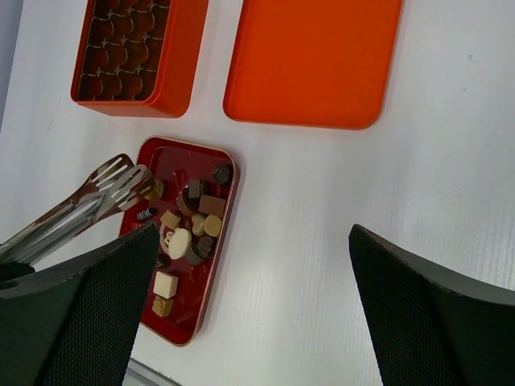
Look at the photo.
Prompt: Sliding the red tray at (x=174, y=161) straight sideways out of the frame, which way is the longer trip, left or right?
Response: right

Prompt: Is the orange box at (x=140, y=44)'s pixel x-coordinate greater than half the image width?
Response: no

